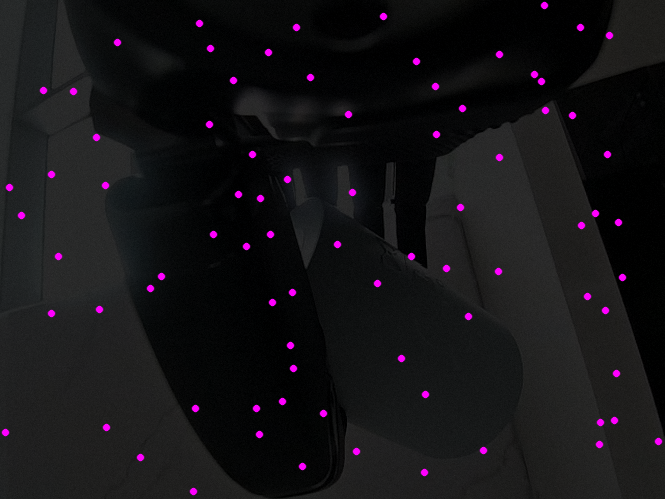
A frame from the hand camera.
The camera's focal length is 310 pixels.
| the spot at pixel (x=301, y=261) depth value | 75 millimetres |
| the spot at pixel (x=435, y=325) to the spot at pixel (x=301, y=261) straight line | 58 millimetres |
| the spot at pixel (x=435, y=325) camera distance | 107 millimetres |
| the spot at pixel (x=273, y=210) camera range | 65 millimetres |
